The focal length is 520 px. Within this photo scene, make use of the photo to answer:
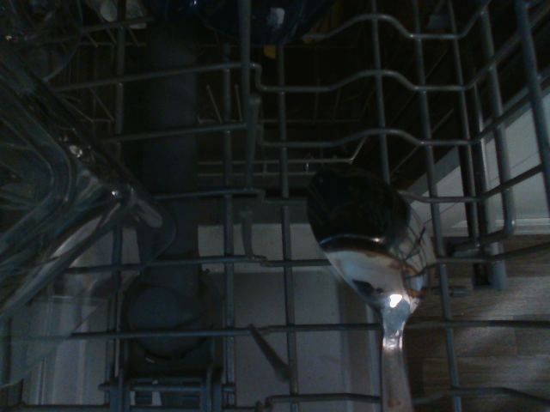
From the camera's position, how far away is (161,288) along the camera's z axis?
22.7cm

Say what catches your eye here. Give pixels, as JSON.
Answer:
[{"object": "spoon", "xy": [369, 249]}]

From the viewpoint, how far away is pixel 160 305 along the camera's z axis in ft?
0.739

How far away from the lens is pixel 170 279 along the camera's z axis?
0.752ft

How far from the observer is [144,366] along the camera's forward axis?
0.226m

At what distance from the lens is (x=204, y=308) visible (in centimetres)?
23.4

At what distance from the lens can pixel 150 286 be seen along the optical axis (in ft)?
0.746
